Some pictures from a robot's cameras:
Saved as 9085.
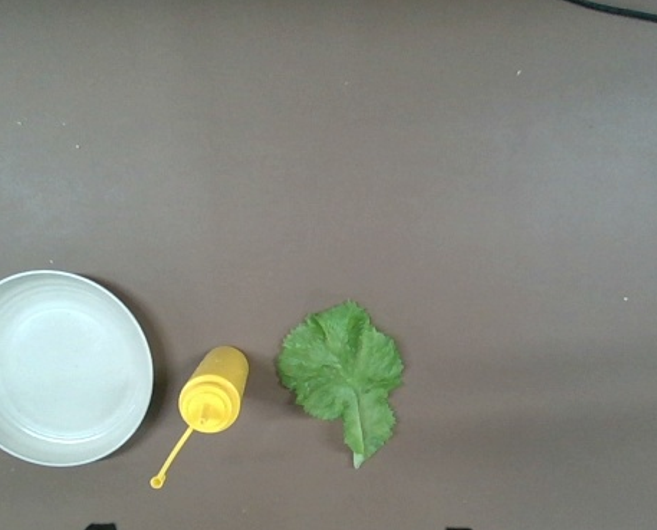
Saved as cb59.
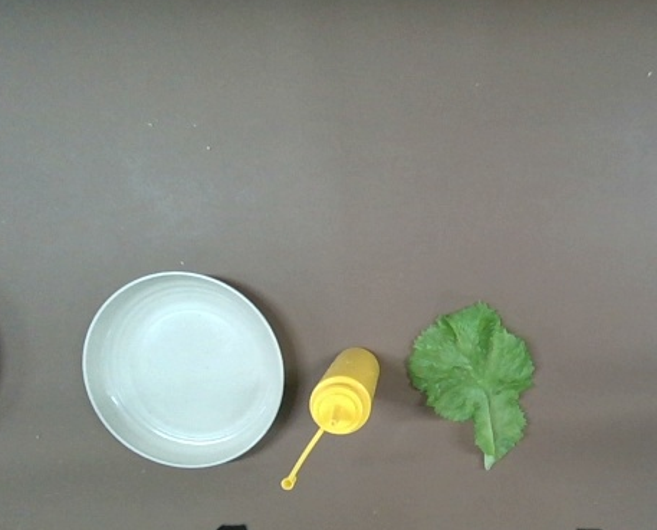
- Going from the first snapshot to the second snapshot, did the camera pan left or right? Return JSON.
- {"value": "left"}
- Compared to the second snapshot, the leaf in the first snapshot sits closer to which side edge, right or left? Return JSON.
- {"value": "left"}
